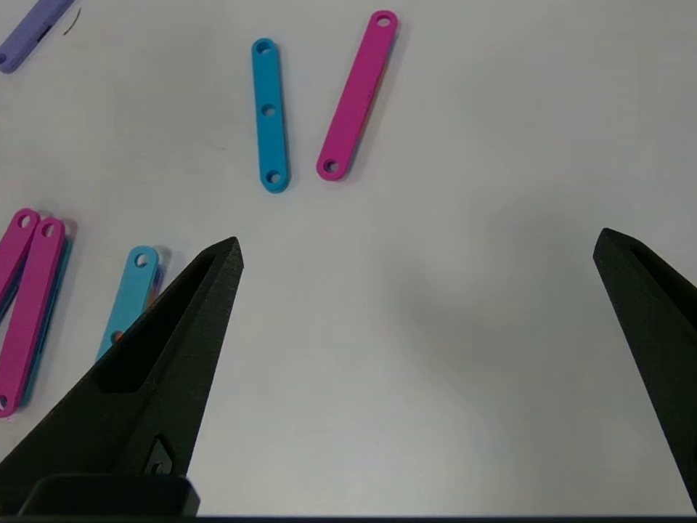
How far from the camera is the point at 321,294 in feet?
0.964

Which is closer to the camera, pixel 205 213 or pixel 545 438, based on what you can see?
pixel 545 438

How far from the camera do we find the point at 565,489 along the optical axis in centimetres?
23.9

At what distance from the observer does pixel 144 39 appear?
0.372m

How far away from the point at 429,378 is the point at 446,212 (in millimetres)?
102

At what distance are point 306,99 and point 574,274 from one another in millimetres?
211

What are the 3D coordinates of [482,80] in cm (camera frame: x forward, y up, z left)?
(31.0, 12.0, -8.9)

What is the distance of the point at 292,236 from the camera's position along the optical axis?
1.009ft

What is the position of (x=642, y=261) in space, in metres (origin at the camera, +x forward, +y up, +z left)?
(0.105, 0.000, -0.069)

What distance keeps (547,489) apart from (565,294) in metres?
0.107

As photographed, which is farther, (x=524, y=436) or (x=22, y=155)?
(x=22, y=155)

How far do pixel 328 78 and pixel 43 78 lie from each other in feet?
0.742

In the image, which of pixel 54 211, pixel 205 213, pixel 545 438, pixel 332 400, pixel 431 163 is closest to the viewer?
pixel 545 438

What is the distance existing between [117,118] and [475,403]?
0.317 meters

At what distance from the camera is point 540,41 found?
12.19 inches

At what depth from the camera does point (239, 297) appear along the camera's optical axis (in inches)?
11.97

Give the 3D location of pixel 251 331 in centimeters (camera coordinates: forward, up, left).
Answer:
(29.6, -4.3, 5.9)

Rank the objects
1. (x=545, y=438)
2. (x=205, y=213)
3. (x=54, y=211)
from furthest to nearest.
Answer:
(x=54, y=211)
(x=205, y=213)
(x=545, y=438)

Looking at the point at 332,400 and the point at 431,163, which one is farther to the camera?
the point at 431,163

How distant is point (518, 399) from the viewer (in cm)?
25.6

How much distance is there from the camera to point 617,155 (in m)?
0.280

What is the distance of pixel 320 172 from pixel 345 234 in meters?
0.043

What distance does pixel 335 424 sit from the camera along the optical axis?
0.891 feet
